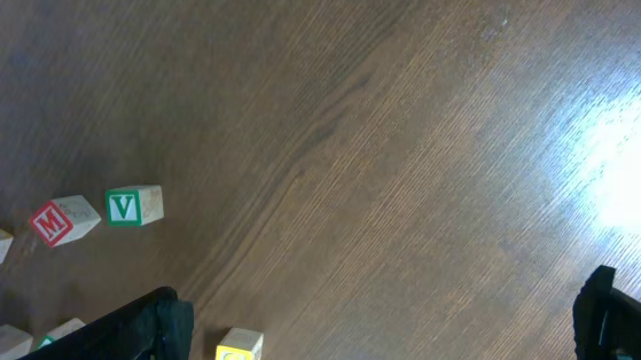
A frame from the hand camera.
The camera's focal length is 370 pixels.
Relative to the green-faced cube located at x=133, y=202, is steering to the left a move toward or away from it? toward
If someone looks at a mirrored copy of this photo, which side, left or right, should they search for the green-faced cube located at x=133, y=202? right
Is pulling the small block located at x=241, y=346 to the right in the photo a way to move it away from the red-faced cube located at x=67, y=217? yes
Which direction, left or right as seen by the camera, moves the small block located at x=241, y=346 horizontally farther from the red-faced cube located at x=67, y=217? right
